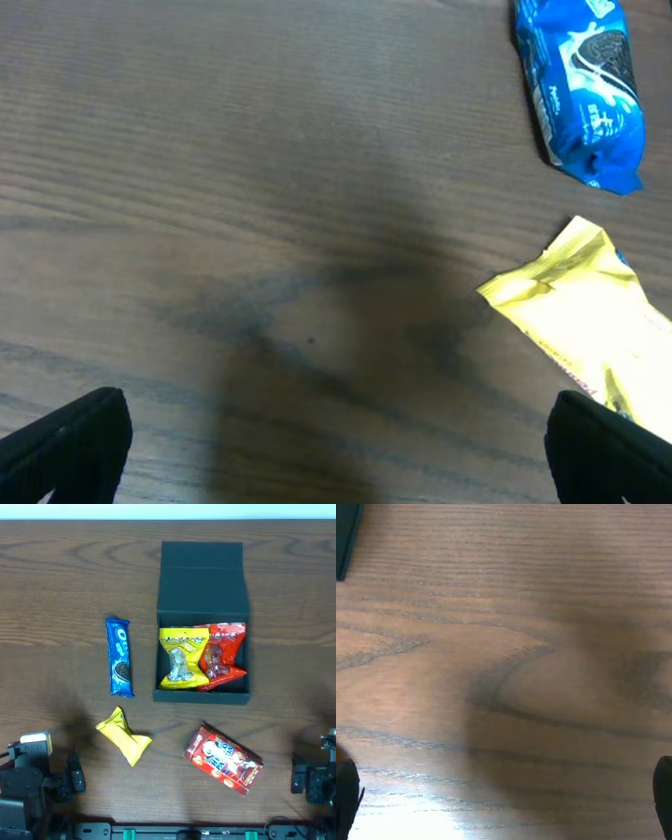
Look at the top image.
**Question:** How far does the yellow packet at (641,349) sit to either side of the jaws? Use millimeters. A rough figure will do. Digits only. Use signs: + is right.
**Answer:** 118

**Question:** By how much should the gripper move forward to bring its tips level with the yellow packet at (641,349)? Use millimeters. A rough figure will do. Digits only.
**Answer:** 68

